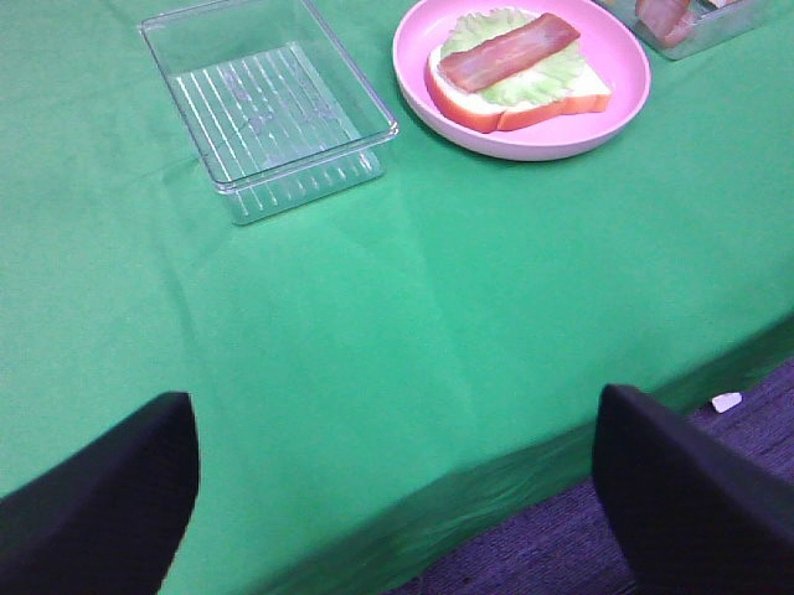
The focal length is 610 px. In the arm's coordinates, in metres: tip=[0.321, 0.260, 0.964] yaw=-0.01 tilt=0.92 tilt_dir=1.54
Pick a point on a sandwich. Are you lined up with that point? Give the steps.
Sandwich: at (511, 68)
Where the gripper would land if lowered straight down: (366, 582)
Gap right in the picture ~ 0.106 m
Gap up in the picture ~ 0.362 m
Picture right, in the arm's axes = (cos(yaw), sin(yaw)) = (cos(-0.01), sin(-0.01)) = (1.000, -0.010)
Picture up, in the arm's axes = (-sin(yaw), cos(yaw)) = (0.010, 1.000)
Move = gap right * picture right + gap up * picture up = 0.106 * (1.000, -0.010) + 0.362 * (0.010, 1.000) = (0.110, 0.361) m
Target = tip + move = (0.321, 0.260) + (0.110, 0.361) = (0.431, 0.621) m
Distance to move = sqrt(0.110**2 + 0.361**2) = 0.377 m
Lined up (within 0.02 m)? 0.377 >= 0.02, so no
